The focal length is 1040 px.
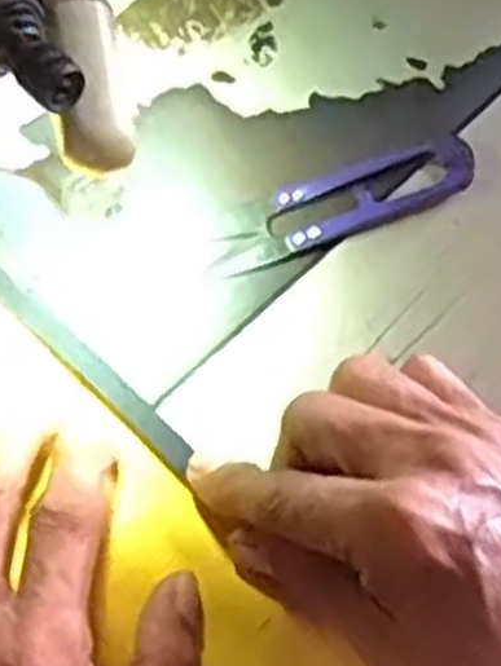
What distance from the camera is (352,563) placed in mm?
268

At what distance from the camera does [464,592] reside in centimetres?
25.1

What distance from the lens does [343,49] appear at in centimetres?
39.0

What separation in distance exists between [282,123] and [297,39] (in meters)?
0.035

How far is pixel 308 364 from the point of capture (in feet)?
1.134

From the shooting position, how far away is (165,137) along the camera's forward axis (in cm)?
38.4

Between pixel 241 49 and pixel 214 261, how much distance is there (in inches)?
3.34

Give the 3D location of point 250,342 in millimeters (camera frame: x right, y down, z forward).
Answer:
(0, 3, 350)

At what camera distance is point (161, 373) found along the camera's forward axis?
34.6 centimetres

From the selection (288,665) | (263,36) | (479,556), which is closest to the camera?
(479,556)

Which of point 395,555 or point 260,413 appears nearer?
point 395,555

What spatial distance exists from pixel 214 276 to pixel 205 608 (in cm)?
11.3

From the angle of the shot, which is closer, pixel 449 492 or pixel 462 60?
pixel 449 492

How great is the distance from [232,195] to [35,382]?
3.66 inches

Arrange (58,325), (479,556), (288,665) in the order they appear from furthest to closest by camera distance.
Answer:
(58,325)
(288,665)
(479,556)

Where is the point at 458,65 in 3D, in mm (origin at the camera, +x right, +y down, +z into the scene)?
(76, -96, 386)

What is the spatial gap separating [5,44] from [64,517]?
0.121m

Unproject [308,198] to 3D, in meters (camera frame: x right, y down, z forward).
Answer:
(0.020, -0.045, 0.364)

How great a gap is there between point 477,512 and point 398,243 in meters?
0.126

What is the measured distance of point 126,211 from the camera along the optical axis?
0.374m

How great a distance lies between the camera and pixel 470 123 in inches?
14.68

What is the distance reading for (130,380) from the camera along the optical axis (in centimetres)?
34.5

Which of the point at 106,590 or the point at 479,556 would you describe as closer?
the point at 479,556
